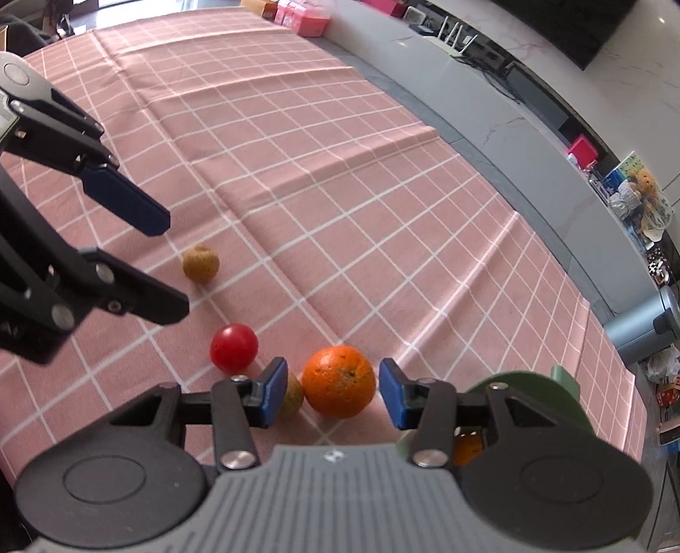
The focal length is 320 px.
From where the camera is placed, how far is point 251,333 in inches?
7.10

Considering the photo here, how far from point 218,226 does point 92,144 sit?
0.413 feet

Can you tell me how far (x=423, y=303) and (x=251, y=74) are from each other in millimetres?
352

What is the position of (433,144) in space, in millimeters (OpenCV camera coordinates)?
(128, -182, 412)

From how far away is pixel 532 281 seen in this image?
34.2 cm

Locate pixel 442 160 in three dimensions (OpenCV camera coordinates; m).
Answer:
(0.135, -0.153, 0.398)

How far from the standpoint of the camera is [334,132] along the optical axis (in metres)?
0.343

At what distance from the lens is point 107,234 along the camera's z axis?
0.628 feet

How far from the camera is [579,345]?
321mm

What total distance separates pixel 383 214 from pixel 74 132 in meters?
0.254

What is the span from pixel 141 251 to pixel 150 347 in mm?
70

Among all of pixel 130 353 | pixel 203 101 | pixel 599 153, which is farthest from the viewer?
pixel 599 153

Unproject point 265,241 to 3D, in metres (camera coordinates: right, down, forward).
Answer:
(-0.054, -0.026, 0.235)

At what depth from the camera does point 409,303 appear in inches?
10.12

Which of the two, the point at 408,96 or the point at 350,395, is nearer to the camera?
the point at 350,395

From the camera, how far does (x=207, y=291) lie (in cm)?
20.1

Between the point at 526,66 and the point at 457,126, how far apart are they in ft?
1.815

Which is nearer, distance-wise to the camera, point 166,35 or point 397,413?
point 397,413

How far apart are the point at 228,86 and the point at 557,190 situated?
4.854 ft

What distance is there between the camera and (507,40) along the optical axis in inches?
46.84

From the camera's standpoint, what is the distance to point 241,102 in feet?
1.039

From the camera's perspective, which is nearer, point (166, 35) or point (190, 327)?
point (190, 327)

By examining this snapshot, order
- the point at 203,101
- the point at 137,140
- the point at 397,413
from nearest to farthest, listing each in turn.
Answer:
the point at 397,413 < the point at 137,140 < the point at 203,101
